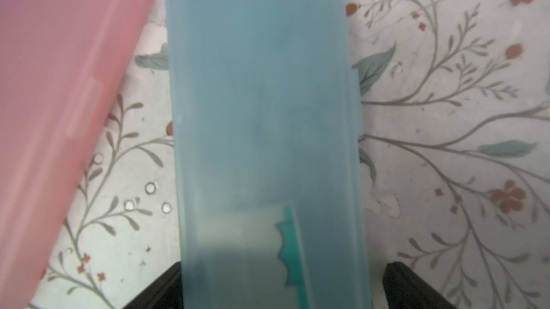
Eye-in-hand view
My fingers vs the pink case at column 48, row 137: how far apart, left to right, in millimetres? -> The arm's lateral step to align the jaws with the pink case at column 48, row 137 is 101 millimetres left.
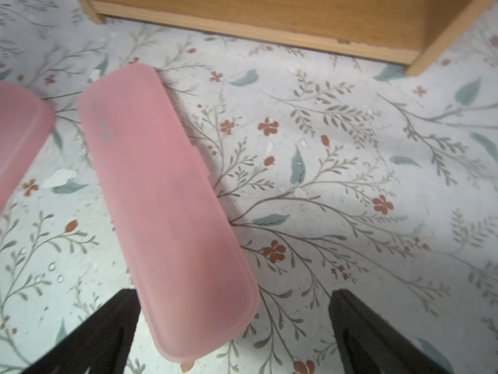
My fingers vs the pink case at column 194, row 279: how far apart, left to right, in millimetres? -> The arm's lateral step to align the jaws with the pink case at column 194, row 279 is 29 millimetres left.
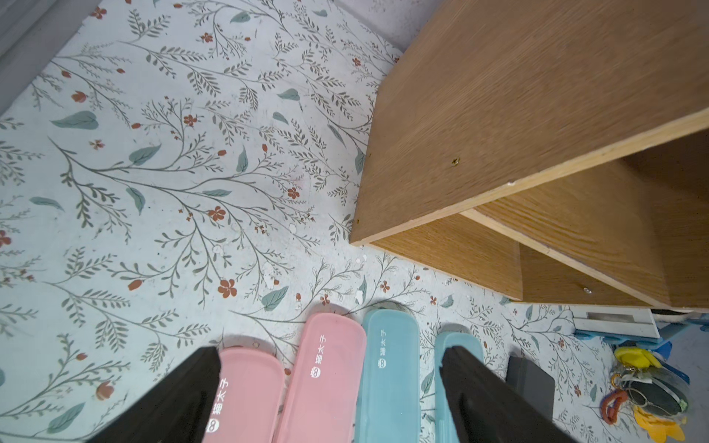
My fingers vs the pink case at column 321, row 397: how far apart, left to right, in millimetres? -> The arm's lateral step to align the jaws with the pink case at column 321, row 397 is 16 millimetres left.
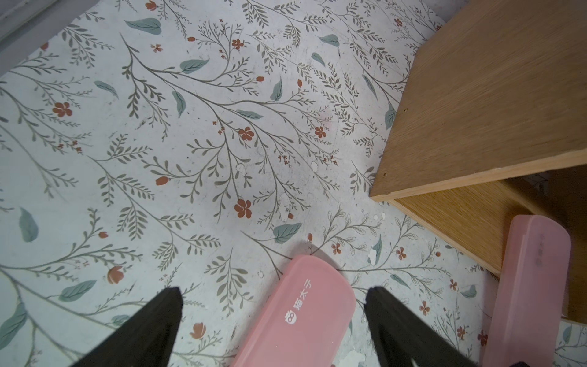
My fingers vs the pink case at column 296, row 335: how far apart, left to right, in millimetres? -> The arm's lateral step to align the jaws with the pink case at column 296, row 335 is 16 millimetres right.
